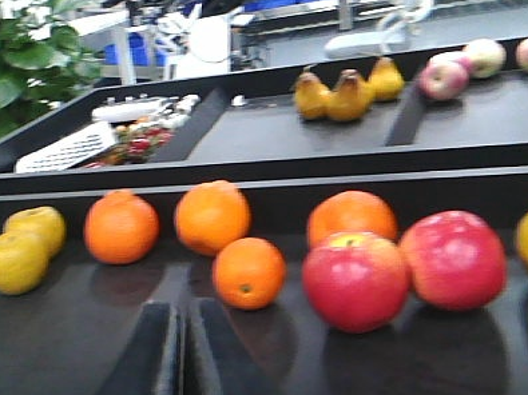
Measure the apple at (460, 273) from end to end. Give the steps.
Actual size ≈ 9.2 cm
Opposite edges: (440, 213), (472, 309)
Size in the image = sqrt((472 - 440)^2 + (309 - 213)^2) = 101 px
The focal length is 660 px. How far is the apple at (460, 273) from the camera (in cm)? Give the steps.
Depth = focal length * actual size / size in the image = 660 * 9.2 / 101 = 60.1 cm
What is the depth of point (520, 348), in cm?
57.1
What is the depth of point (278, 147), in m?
1.253
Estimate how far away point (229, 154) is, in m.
1.269
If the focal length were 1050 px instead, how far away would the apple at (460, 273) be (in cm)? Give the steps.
Depth = focal length * actual size / size in the image = 1050 * 9.2 / 101 = 95.6 cm
